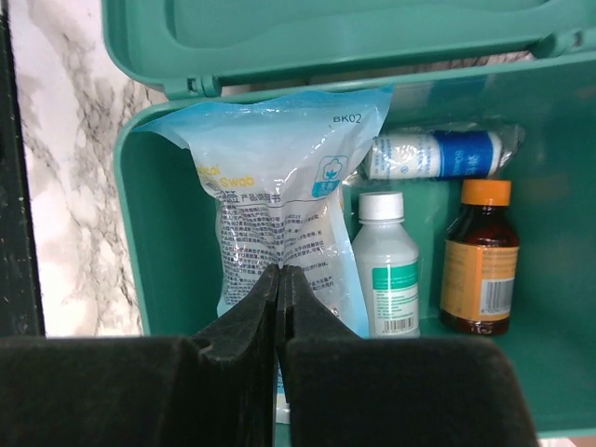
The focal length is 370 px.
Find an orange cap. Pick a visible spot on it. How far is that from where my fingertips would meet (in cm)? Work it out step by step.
Where the fingertips would meet: pixel (282, 270), depth ≈ 14.9 cm
Orange cap: pixel (486, 193), depth ≈ 22.7 cm
Ahead = object depth - fingertip depth = 22.7 - 14.9 = 7.8 cm
Right of the fingertips ≈ 12.3 cm
Down from the fingertips ≈ -3.8 cm
Total distance = √(ahead² + right² + down²) = √(7.8² + 12.3² + (-3.8)²) = 15.1 cm
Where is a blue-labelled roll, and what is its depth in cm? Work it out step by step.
Position in the image: (437, 154)
Edges: (433, 131), (433, 177)
Size in pixels = 177 - 131 = 46 px
Actual size ≈ 2.9 cm
Distance from the camera = focal length × actual size / size in pixels = 370 × 2.9 / 46 = 23.3 cm
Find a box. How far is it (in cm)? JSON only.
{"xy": [149, 233], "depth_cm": 15.7}
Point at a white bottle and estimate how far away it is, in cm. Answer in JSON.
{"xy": [387, 270], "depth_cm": 22.4}
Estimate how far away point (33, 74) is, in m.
0.260
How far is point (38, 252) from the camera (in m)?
0.276
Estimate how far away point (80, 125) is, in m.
0.264
